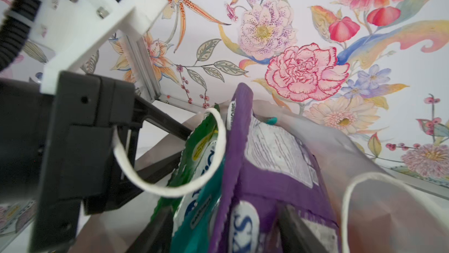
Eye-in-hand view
How far is the purple-red packet at (237, 250) from the end effector fingertips? Tell me briefly.
Looks like 1.7 centimetres.
